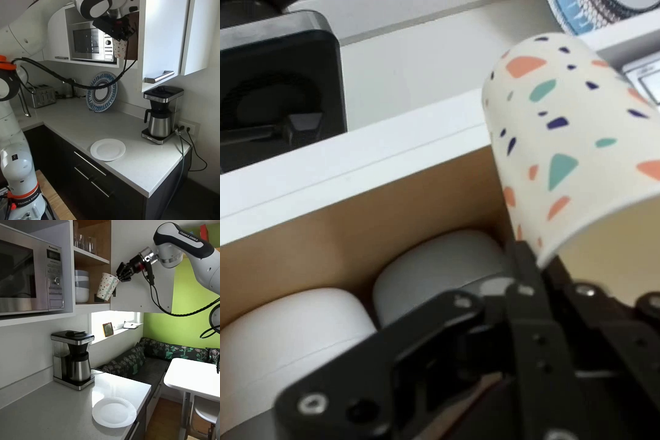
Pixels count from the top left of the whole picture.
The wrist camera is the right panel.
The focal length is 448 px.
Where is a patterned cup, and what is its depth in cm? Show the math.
Pixel: (589, 131)
Edge pixels: (536, 256), (658, 112)
Apparent span = √((658 − 536)² + (256 − 112)²) = 189 px
Physical span ≈ 7.1 cm
Distance from the camera = focal length × physical span ÷ apparent span = 448 × 7.1 ÷ 189 = 16.8 cm
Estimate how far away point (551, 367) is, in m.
0.088
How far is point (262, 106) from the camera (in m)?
0.496
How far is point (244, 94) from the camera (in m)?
0.470
